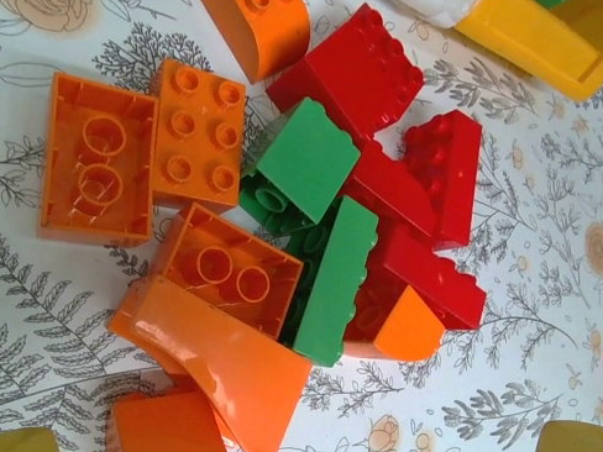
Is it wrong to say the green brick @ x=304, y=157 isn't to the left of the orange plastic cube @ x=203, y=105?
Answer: no
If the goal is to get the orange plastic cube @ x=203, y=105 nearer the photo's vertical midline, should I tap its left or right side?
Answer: left
